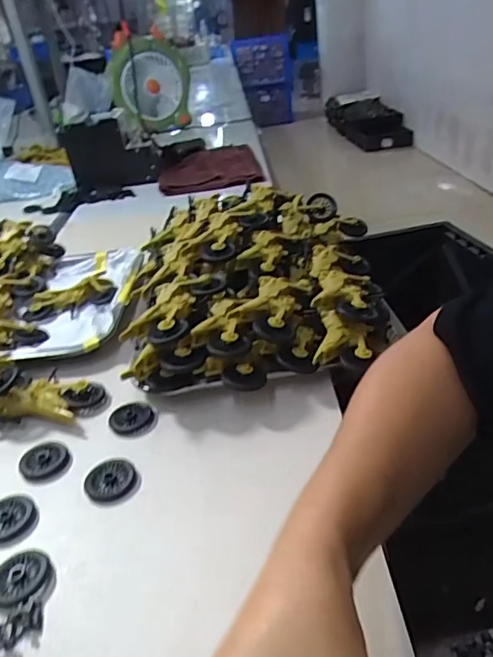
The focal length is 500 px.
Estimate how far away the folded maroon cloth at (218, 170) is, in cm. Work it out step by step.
Edge pixels: (158, 179), (258, 161)
True size ≈ 22.9 cm
Size in the image = √((258 − 158)² + (179 − 161)²) = 102 px
Depth = focal length × true size / size in the image = 500 × 22.9 / 102 = 112.3 cm
